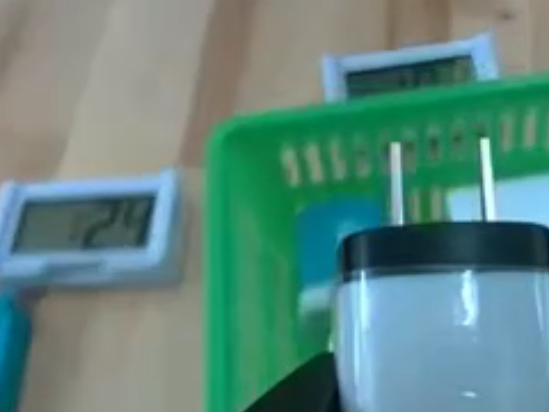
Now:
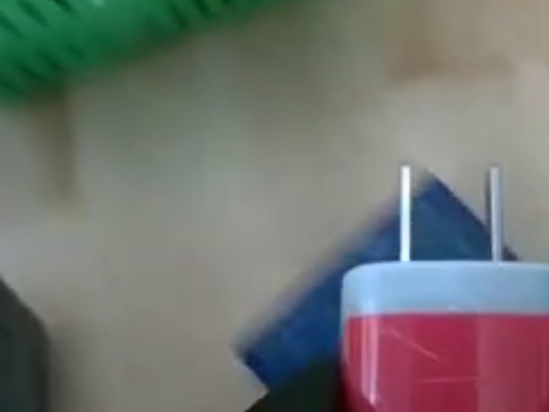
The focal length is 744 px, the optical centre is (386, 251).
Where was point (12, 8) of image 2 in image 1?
out of view
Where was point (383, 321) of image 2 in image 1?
moved
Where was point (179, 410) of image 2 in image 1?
out of view
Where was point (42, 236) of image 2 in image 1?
out of view
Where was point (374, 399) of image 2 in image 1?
moved
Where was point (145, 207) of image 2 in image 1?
out of view
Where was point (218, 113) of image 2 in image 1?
out of view
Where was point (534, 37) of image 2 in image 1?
out of view
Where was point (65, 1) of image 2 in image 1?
out of view
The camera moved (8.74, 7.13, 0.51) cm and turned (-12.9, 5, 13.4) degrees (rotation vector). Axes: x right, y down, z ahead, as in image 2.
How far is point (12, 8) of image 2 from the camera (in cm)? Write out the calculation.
In image 1: out of view, so can't triangulate
Depth by eye ≈ 16.3 cm
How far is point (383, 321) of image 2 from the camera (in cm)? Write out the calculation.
In image 1: it moved, so can't triangulate
Depth by eye ≈ 8.9 cm
